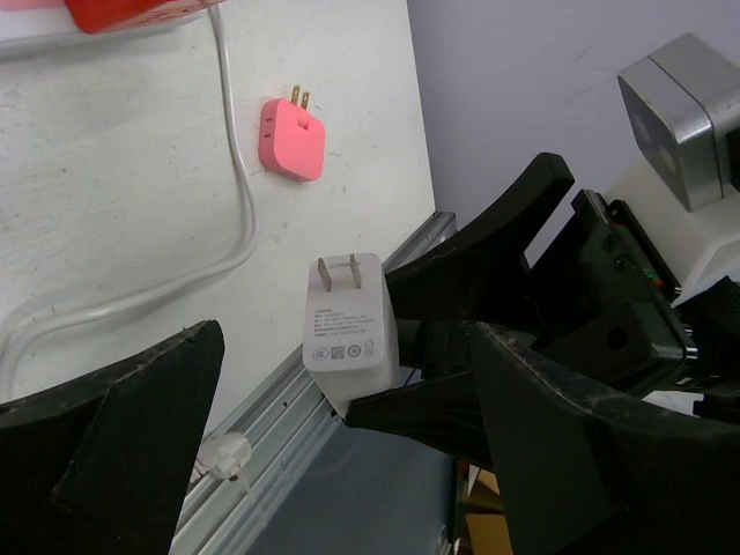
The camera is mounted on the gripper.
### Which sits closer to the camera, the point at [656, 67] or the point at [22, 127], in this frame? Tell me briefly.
The point at [656, 67] is closer to the camera.

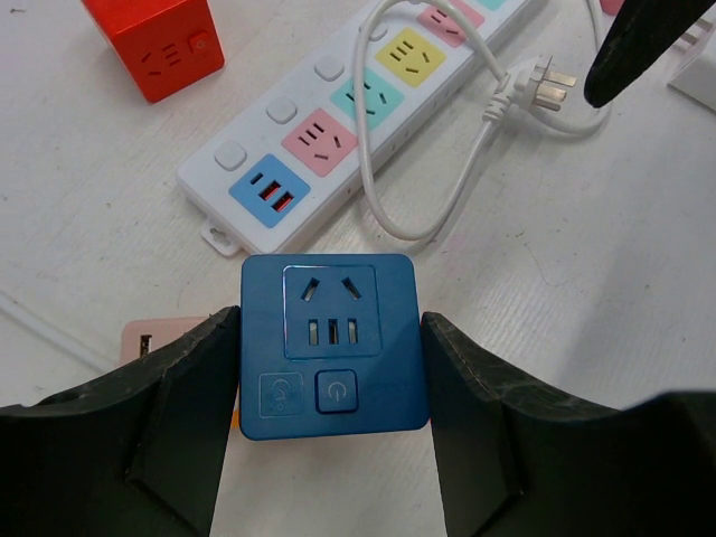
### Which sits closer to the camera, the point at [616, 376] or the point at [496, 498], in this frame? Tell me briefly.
The point at [496, 498] is closer to the camera.

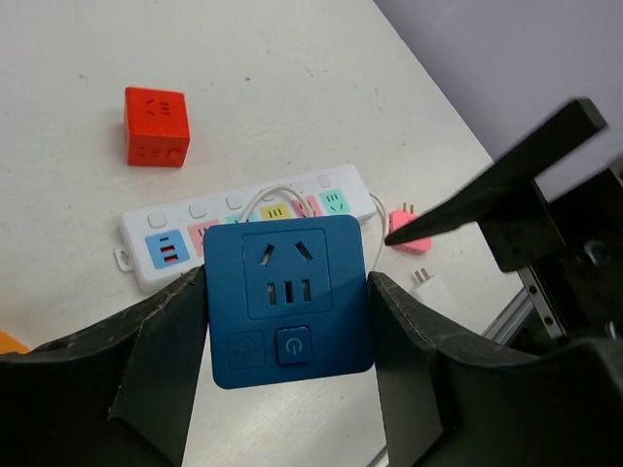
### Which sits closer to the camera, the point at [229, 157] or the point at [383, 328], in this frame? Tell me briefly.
The point at [383, 328] is closer to the camera.

